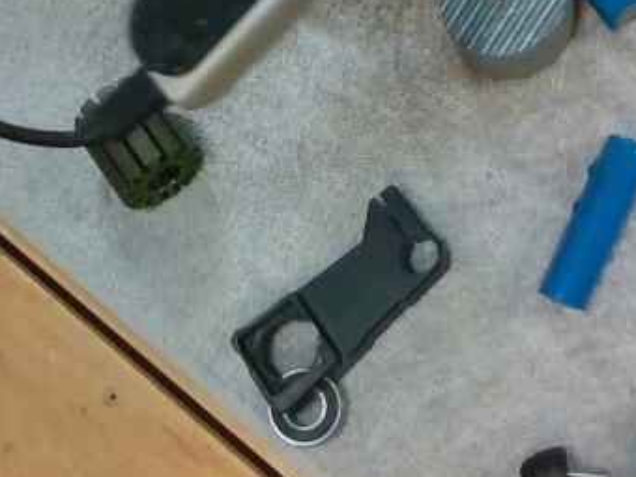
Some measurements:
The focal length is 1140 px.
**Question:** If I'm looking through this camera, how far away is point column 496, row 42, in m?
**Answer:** approx. 0.432 meters

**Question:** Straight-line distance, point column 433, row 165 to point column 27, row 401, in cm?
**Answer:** approx. 20.6 centimeters

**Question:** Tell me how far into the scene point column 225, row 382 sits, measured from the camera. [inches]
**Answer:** approx. 18.6 inches

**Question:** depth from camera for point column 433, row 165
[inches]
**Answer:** approx. 18.1 inches

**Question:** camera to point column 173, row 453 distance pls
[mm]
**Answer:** approx. 474 millimeters

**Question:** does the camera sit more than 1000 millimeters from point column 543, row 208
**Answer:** no

